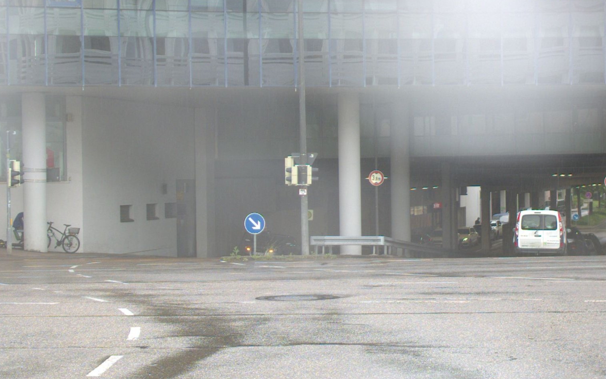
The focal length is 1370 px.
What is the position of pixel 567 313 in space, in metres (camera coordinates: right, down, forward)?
(3.20, 1.49, 16.51)

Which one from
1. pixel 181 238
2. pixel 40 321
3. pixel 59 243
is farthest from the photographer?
pixel 181 238

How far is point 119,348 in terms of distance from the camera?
522 inches

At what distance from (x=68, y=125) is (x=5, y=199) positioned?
11.5ft

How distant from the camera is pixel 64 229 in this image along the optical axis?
48.6m

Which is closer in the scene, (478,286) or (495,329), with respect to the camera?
(495,329)

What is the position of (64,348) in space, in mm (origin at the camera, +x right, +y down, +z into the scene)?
(-2334, 1547, 13436)

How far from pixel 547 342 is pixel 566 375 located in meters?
2.42

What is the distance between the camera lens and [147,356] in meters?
12.5

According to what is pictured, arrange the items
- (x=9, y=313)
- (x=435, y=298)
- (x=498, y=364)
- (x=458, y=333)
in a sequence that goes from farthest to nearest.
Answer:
(x=435, y=298) > (x=9, y=313) > (x=458, y=333) > (x=498, y=364)

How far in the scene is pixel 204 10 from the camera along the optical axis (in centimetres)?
4598

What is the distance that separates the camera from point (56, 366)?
12.0 m

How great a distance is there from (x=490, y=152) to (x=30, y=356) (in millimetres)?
45907

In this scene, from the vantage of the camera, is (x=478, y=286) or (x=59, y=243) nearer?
(x=478, y=286)

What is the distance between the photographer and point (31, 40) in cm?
4386

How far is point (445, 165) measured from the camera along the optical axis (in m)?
68.5

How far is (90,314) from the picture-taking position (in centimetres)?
1762

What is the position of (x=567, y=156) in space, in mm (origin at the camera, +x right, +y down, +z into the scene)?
(12733, -1556, 65660)

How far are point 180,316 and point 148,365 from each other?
5072 millimetres

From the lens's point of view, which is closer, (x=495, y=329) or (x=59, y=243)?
(x=495, y=329)

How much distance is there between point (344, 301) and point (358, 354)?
6.66 metres

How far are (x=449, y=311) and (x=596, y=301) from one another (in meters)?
2.44

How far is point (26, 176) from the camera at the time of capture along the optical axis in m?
44.4
